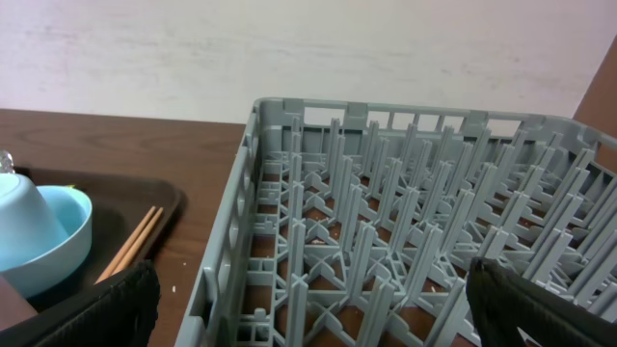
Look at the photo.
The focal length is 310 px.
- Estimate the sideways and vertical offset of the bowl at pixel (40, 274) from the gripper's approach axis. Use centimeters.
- left 21.7 cm, down 10.9 cm
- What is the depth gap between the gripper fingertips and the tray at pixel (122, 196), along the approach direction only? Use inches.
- about 10.5 in
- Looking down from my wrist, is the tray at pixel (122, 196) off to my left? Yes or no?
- yes
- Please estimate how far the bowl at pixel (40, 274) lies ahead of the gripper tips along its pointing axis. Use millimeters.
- about 122 mm
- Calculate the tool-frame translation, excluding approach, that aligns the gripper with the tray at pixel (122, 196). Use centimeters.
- left 22.9 cm, down 11.6 cm
